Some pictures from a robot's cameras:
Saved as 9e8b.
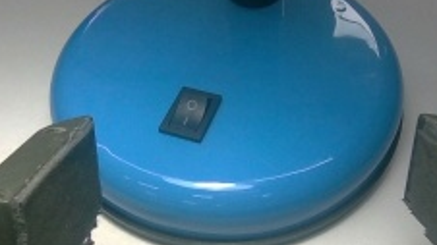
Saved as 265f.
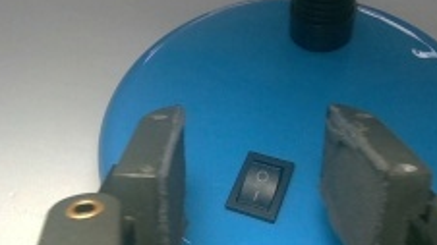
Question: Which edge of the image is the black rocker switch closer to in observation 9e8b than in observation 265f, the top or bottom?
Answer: Top

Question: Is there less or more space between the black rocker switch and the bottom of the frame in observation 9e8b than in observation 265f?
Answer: More

